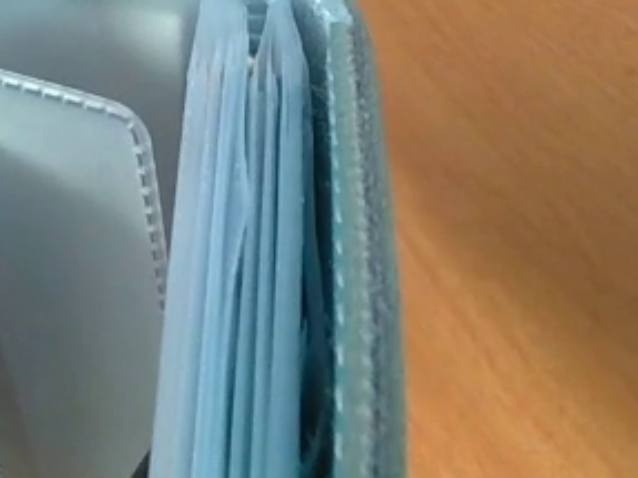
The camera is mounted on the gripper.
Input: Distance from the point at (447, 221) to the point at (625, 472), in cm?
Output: 15.8
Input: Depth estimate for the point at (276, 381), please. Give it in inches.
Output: 2.7
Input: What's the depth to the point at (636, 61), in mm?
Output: 499
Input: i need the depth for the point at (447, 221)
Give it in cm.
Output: 47.9
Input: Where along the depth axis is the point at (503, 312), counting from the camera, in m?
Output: 0.436
